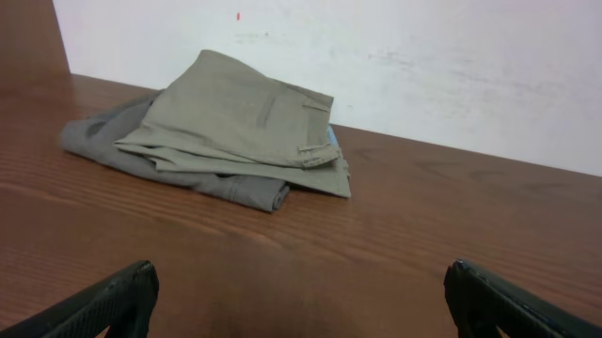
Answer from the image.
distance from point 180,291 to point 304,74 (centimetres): 42.8
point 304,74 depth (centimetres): 56.4
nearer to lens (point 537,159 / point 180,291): point 180,291
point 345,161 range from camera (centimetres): 46.4
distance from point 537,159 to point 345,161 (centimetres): 42.2
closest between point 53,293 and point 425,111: point 53,293
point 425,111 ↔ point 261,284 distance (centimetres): 45.5
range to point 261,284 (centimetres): 27.7
